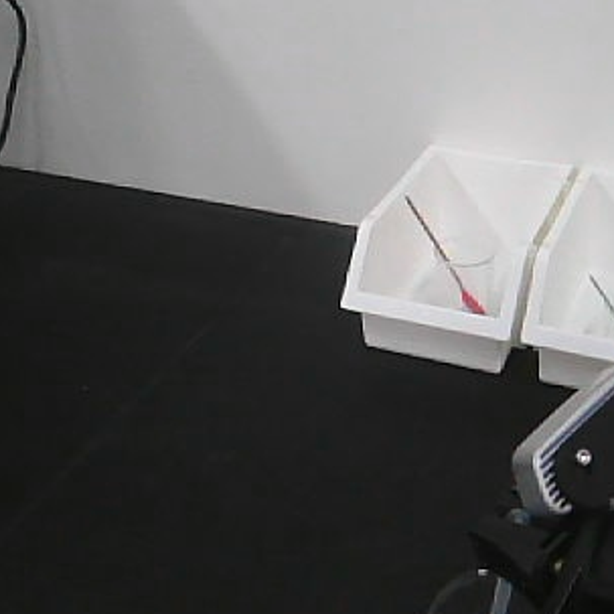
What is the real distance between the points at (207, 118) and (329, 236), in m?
0.194
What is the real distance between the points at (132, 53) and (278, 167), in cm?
21.0
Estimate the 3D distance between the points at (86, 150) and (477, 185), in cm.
50.7
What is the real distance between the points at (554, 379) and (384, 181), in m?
0.331
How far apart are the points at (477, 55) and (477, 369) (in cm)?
31.4
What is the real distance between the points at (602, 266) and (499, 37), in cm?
25.5
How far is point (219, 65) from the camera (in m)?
1.094
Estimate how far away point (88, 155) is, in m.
1.218
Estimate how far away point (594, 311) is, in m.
0.961
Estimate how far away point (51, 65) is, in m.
1.184
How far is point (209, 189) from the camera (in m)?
1.164
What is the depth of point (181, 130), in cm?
114.6
